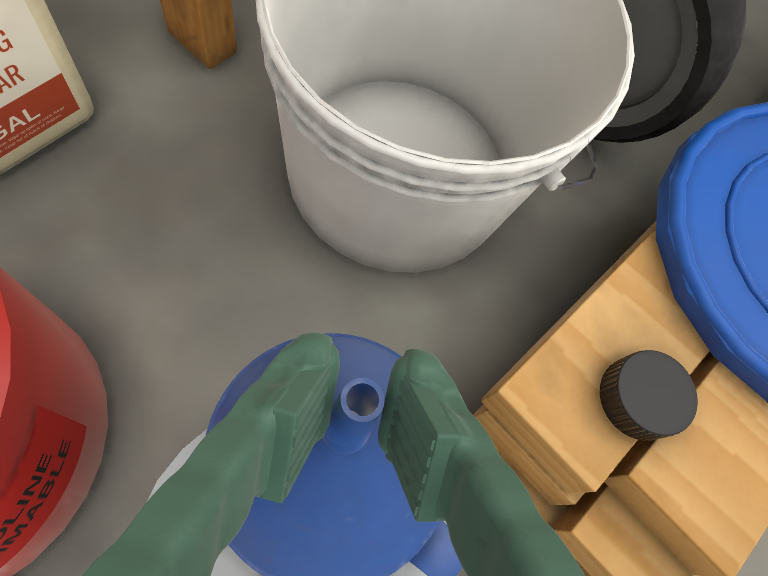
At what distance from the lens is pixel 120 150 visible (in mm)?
574

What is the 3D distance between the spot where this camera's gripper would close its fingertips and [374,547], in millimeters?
97

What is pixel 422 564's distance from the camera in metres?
0.257

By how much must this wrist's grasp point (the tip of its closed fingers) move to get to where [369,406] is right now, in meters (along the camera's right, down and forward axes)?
(0.003, 0.006, 0.007)

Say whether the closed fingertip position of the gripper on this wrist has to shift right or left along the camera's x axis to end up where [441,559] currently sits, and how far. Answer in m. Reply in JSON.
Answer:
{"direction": "right", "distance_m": 0.033}

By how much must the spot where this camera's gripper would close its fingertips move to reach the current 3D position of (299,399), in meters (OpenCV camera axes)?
(-0.013, -0.004, -0.037)

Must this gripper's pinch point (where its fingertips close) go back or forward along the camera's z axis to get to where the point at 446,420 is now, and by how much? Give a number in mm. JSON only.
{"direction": "back", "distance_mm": 33}

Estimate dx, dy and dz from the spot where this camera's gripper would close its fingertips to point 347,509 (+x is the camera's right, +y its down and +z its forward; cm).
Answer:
(-0.6, 5.3, 4.4)

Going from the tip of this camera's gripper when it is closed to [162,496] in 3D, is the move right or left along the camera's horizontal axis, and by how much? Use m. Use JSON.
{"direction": "left", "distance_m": 0.031}

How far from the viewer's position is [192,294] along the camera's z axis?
1.746 ft

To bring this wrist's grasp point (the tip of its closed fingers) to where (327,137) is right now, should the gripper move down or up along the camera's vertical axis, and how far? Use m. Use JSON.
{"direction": "up", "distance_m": 0.131}

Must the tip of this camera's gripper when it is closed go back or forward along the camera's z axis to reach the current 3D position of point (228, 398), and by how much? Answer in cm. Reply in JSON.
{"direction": "forward", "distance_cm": 9.0}

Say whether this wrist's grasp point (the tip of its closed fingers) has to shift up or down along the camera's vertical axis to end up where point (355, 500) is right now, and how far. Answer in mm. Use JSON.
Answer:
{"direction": "down", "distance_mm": 49}

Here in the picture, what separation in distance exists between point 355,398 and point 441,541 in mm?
117

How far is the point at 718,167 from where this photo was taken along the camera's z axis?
0.461 meters

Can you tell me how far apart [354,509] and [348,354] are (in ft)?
0.227

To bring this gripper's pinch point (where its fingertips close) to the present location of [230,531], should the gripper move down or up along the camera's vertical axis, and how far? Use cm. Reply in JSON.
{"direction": "down", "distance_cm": 1.9}

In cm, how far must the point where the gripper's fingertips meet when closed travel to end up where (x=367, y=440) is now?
3.9

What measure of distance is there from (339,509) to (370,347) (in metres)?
0.084

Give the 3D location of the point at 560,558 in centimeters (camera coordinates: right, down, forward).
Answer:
(3.2, 4.9, 10.5)
